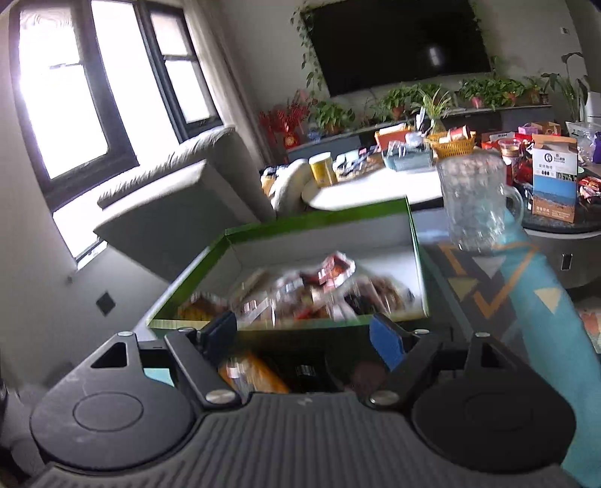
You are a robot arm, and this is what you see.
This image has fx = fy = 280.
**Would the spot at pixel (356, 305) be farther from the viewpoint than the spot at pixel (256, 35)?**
nope

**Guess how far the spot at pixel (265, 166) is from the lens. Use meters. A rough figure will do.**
Looks like 2.5 m.

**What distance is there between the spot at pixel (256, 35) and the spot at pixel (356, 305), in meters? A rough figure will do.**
That's roughly 2.8 m.

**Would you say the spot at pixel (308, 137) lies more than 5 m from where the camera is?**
nope

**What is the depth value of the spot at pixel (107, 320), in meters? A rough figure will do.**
Somewhere near 1.0 m.

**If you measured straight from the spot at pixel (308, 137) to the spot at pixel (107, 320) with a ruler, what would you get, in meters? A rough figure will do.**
Just about 2.2 m.

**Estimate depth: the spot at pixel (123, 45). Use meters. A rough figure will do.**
It's roughly 1.3 m from the lens.

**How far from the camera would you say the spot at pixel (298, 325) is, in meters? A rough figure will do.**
Somewhere near 0.2 m.

